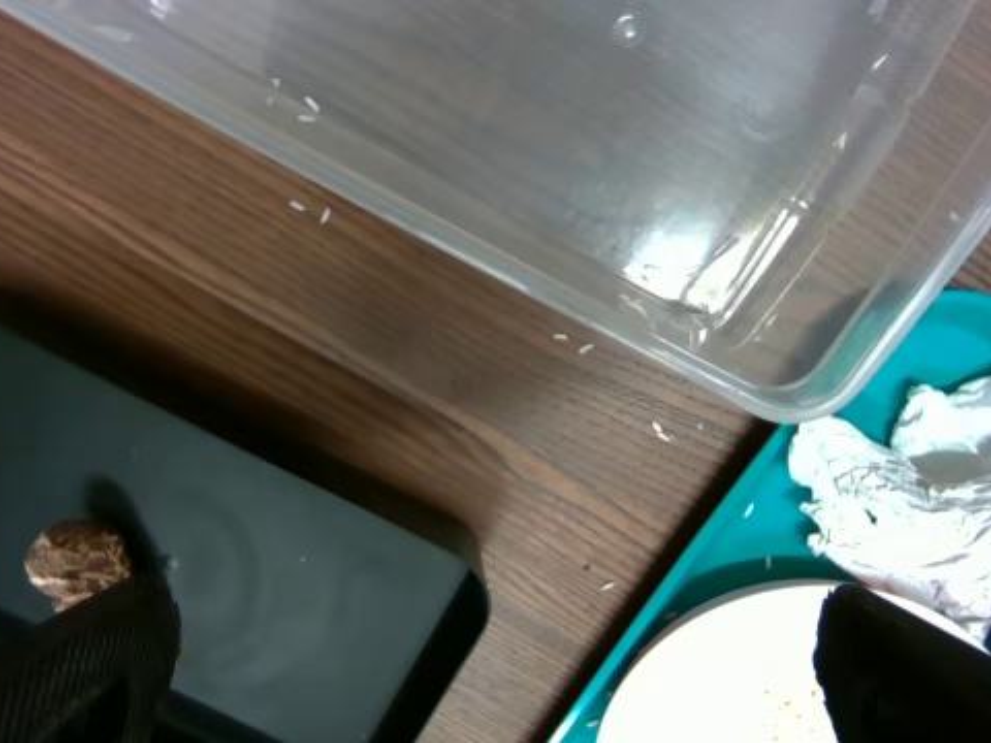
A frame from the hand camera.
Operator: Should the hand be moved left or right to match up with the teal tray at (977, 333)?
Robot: The teal tray at (977, 333)? right.
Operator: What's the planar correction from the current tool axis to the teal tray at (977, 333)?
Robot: The gripper should go 191 mm right and 30 mm down.
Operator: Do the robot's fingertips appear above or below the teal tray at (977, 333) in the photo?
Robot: The robot's fingertips appear below the teal tray at (977, 333) in the photo.
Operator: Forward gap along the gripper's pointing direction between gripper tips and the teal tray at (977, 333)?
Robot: About 175 mm.
